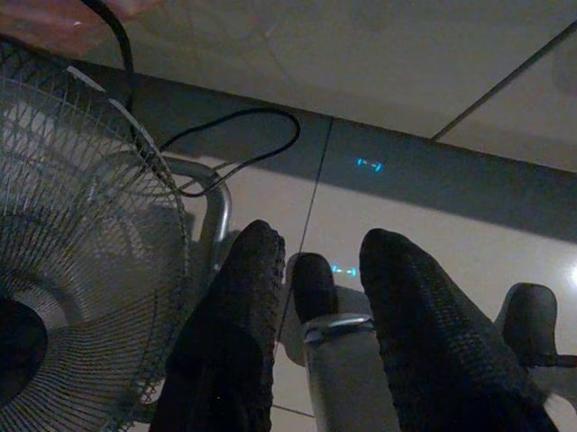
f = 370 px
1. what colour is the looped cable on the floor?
Black
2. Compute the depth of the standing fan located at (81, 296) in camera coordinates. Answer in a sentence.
The z-distance from the camera to the standing fan located at (81, 296) is 33.8 centimeters.
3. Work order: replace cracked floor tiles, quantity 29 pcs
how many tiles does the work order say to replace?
The work order says to replace 29 tiles.
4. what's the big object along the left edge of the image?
A fan with a wire guard
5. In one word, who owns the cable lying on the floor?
Can't tell from a photo.
